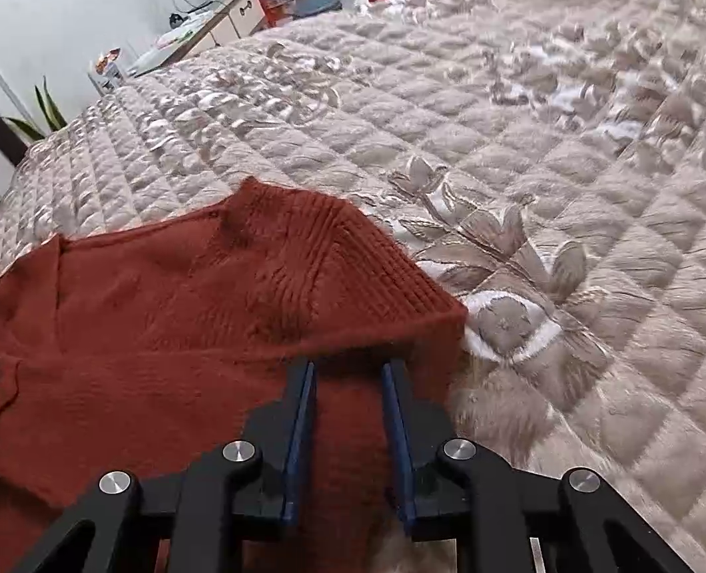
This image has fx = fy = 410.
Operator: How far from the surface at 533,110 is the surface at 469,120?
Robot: approx 3.9 cm
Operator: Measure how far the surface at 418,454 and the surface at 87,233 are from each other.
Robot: It's about 30.7 cm.
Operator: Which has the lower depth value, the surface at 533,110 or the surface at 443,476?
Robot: Going with the surface at 443,476.
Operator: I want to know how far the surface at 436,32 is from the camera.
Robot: Roughly 28.8 cm from the viewpoint.
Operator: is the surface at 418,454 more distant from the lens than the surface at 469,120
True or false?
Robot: false
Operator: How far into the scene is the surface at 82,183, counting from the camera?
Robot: I'd estimate 33.5 cm.
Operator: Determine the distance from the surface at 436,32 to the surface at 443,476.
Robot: They're about 33.1 cm apart.
